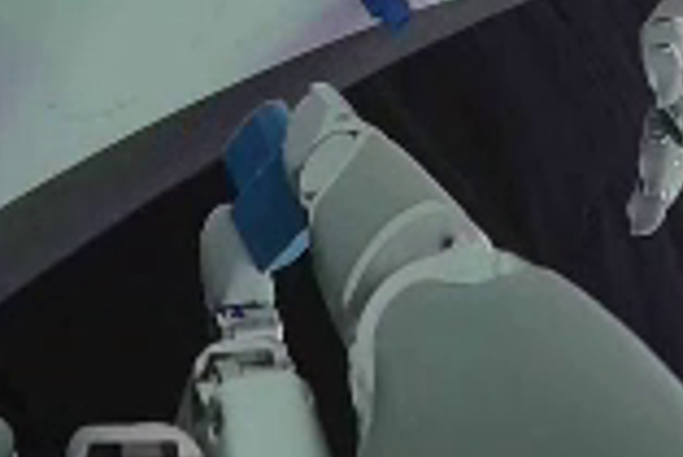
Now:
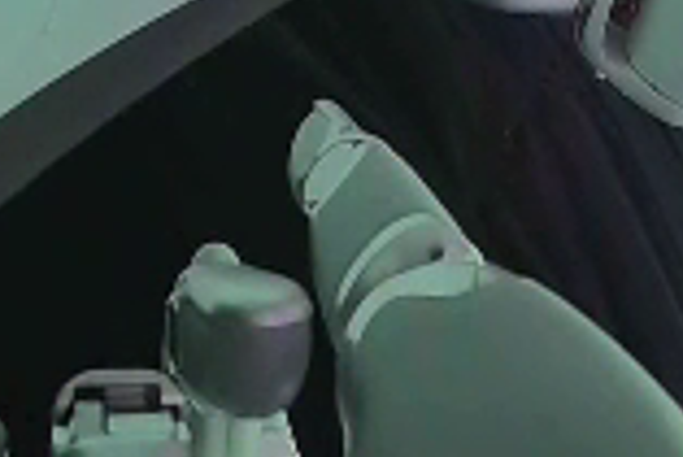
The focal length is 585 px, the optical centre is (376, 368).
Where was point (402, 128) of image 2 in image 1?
[485, 198]
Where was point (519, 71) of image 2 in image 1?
[596, 153]
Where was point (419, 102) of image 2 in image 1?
[503, 173]
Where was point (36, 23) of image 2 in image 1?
[191, 32]
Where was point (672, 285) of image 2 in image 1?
out of view
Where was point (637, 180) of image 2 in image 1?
out of view
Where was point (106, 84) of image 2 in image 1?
[231, 117]
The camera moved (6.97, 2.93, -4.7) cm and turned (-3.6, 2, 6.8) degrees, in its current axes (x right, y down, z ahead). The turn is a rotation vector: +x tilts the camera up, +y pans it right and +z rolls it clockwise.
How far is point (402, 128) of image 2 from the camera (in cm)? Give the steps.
In image 1: (485, 198)
Lens distortion: too large to triangulate
Depth by eye ≈ 94.4 cm
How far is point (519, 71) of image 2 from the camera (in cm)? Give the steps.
In image 1: (596, 153)
Lens distortion: too large to triangulate
Depth by eye ≈ 127.7 cm
